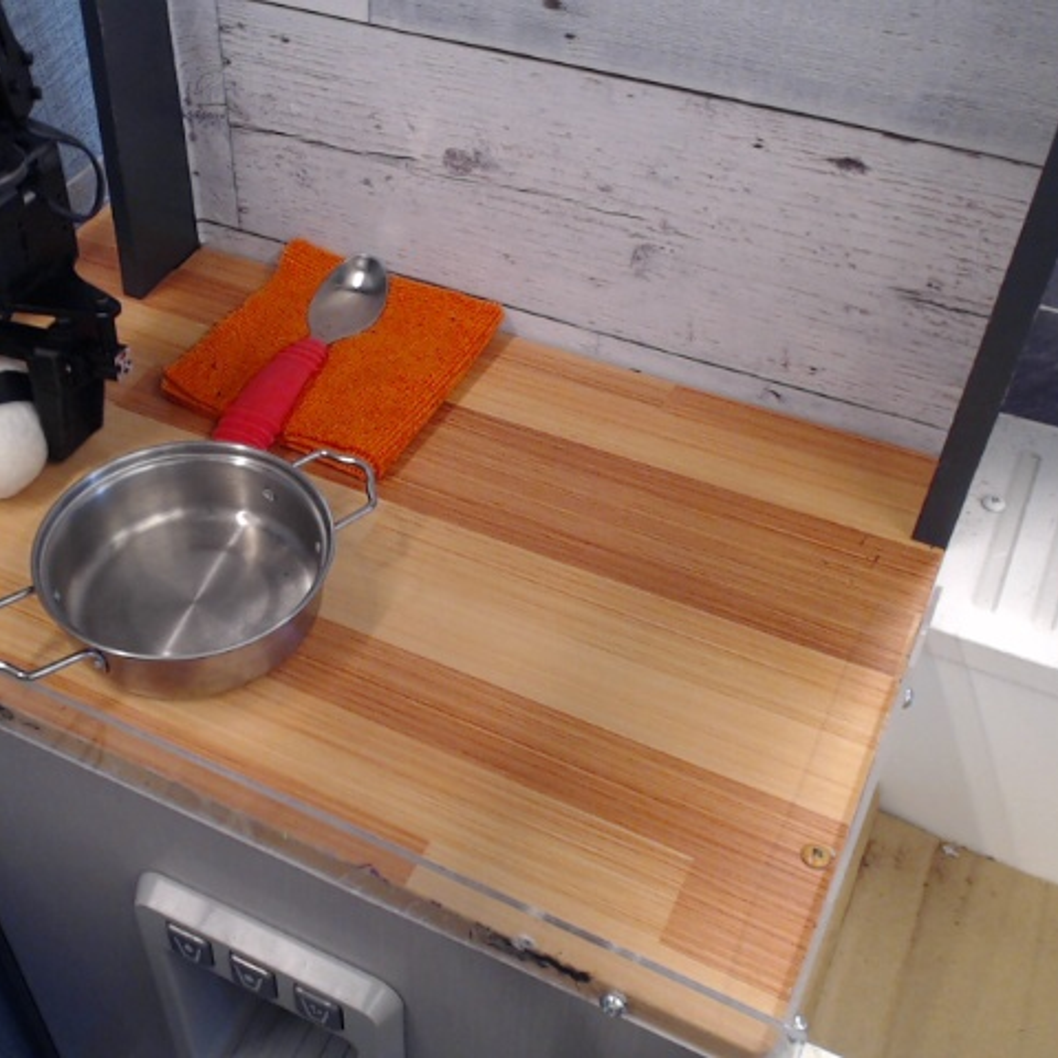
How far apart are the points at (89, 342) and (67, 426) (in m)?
0.033
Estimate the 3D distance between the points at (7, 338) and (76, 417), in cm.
3.8
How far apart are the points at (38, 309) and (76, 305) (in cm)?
1.3
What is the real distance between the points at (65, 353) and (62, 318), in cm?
1.7
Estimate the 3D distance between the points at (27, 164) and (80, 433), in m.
0.102
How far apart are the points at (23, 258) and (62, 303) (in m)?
0.022
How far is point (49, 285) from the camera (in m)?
0.479
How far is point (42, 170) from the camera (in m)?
0.471
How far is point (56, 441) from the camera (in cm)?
50.0
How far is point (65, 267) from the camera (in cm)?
48.8
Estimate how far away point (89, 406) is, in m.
0.511
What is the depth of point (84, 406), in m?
0.509
